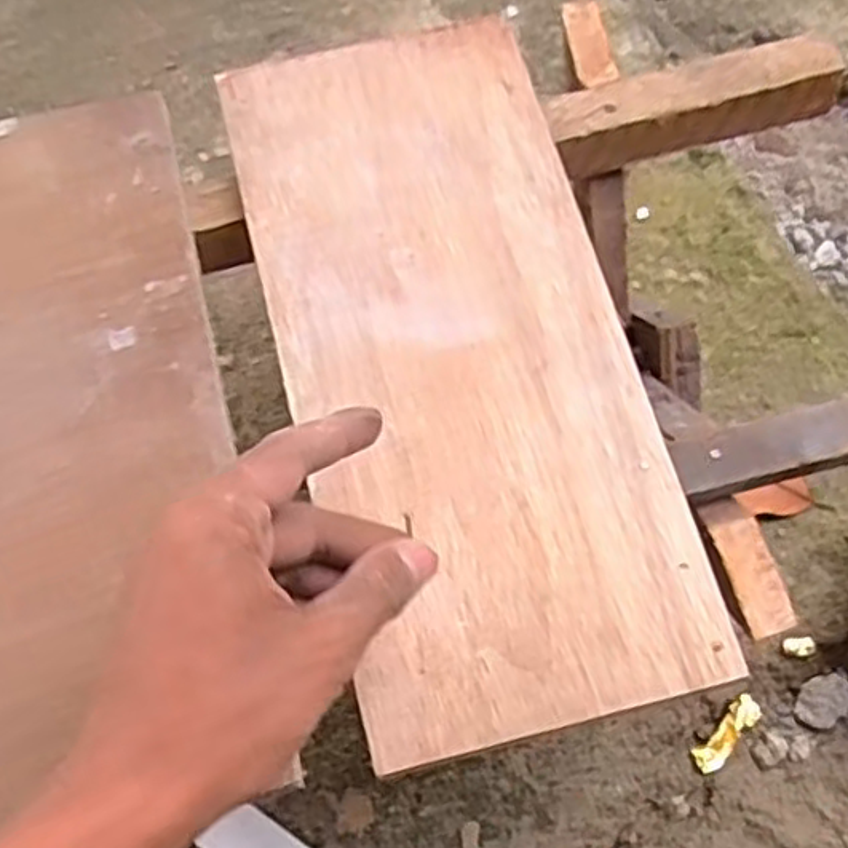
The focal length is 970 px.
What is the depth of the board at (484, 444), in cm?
42.3
